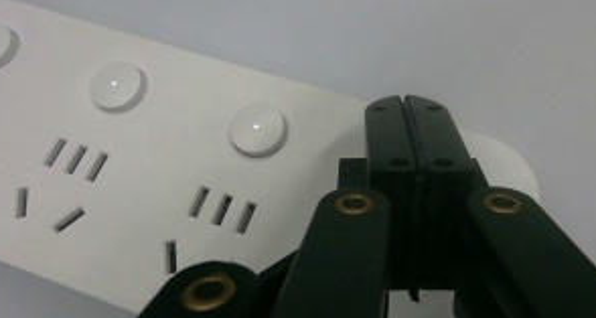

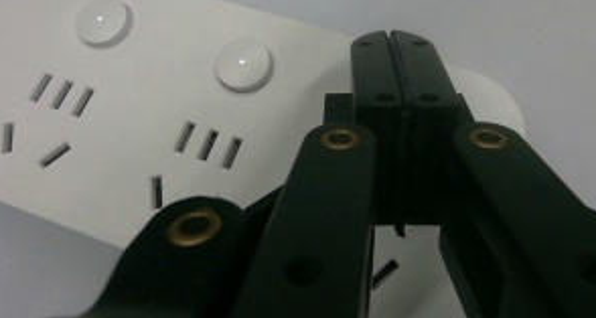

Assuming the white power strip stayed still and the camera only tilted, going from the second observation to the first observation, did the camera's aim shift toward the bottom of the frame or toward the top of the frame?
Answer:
toward the top of the frame
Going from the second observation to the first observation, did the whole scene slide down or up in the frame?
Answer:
down
